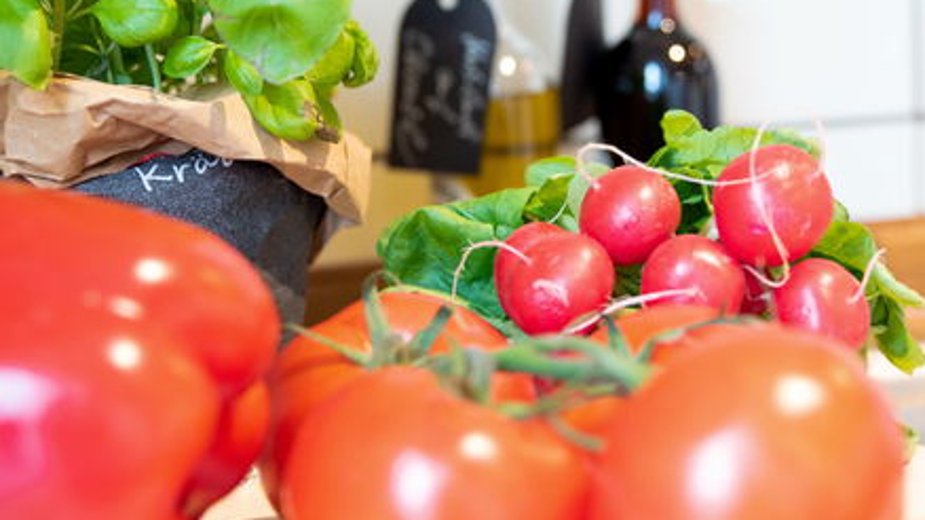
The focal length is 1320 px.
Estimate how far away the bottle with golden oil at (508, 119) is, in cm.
100.0
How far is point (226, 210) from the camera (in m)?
0.516
